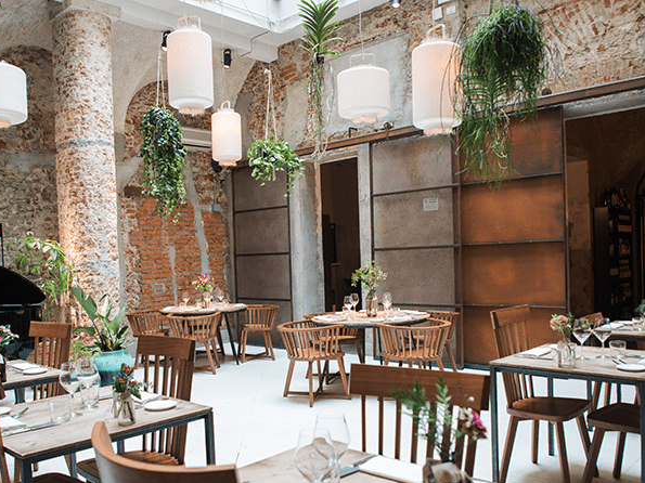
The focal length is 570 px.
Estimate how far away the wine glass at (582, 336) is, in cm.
350.6
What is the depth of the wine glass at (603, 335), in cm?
366.0
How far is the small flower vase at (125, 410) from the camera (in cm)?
237.7
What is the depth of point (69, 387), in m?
2.504
